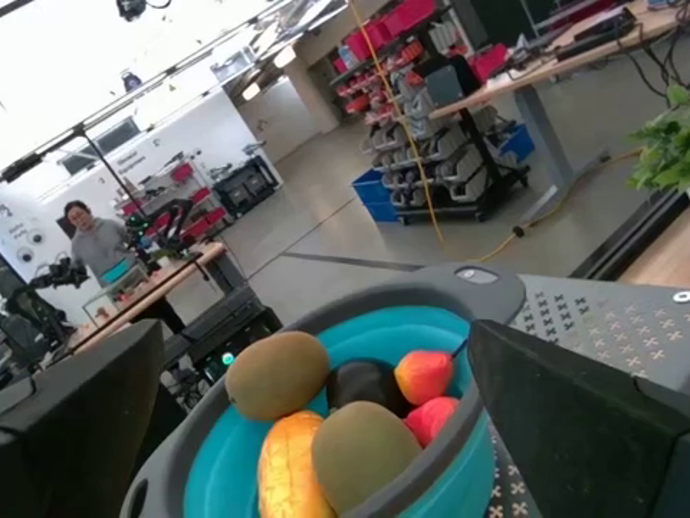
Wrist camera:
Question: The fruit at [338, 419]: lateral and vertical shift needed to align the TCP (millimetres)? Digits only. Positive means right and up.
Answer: (20, -94)

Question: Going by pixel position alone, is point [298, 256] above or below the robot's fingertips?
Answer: above

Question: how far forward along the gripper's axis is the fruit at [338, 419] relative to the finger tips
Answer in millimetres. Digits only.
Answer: 92

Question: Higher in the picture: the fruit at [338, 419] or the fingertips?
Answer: the fingertips

